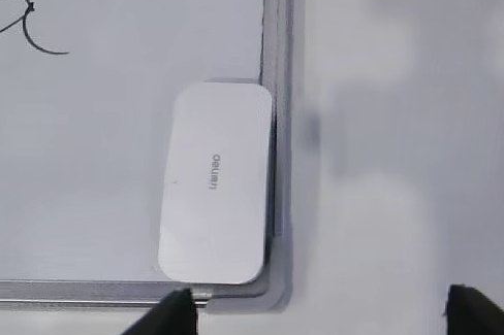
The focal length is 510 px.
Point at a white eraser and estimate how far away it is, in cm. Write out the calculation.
Position in the image: (217, 166)
Edges: (164, 180), (268, 186)
Apparent span = √((268 − 164)² + (186 − 180)²) = 104 px
Real span ≈ 6.3 cm
Depth = focal length × real span ÷ apparent span = 510 × 6.3 ÷ 104 = 30.9 cm
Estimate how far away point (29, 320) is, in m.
0.322
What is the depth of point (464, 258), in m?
0.337
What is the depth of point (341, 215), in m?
0.344
